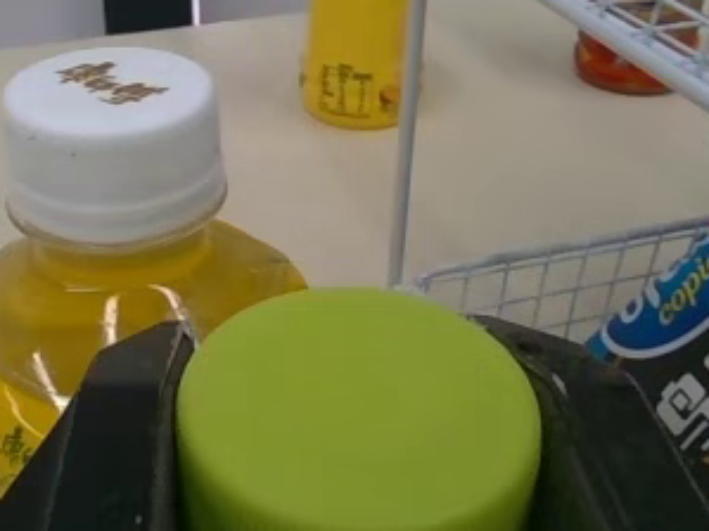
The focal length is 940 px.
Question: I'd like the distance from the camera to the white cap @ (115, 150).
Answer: 113 mm

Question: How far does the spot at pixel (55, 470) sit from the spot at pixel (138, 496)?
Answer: 8 mm

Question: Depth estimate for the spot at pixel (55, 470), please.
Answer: 71 mm

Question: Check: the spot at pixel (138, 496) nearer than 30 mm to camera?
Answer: No

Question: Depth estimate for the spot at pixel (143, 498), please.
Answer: 67 mm

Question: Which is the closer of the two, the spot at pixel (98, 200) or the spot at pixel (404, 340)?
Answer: The spot at pixel (404, 340)

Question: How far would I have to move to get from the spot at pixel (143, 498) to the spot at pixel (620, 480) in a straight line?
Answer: 35 mm

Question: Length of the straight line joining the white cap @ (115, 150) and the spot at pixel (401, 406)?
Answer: 56 mm

